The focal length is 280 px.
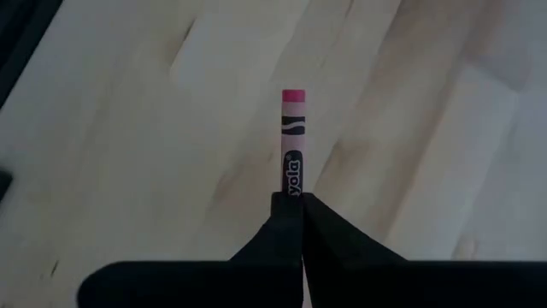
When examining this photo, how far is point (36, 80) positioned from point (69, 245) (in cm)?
7.8

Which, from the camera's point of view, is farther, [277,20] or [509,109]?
[509,109]

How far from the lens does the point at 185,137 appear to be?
138 millimetres

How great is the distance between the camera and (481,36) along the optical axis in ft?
0.538

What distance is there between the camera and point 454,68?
0.161m

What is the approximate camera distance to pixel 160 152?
0.136 m

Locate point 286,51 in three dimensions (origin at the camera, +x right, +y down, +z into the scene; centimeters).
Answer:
(0.6, -5.4, 14.6)

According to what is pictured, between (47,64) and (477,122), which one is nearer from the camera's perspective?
(47,64)

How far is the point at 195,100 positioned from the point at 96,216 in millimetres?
72

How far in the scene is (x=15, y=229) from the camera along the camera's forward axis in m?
0.126

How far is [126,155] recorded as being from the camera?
133 millimetres

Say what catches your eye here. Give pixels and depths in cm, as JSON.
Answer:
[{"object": "pink crayon", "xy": [294, 137], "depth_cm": 10.1}]

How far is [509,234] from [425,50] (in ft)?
0.399

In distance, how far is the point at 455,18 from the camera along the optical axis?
161 millimetres

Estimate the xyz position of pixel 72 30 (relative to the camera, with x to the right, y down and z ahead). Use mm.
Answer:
(-95, -59, 130)

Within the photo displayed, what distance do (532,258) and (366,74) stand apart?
5.97 inches

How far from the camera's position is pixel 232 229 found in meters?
0.141

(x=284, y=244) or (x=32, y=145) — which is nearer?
(x=284, y=244)
